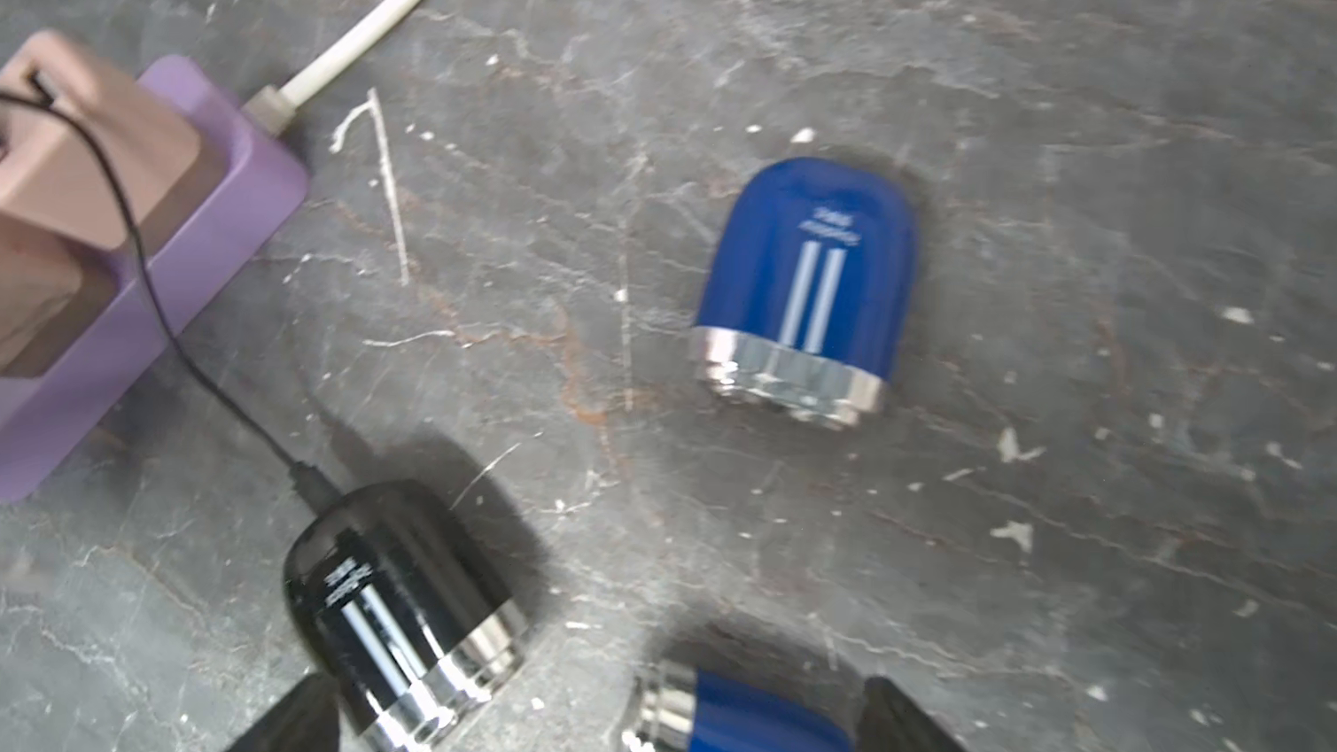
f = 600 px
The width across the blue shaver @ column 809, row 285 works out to 5.4 centimeters.
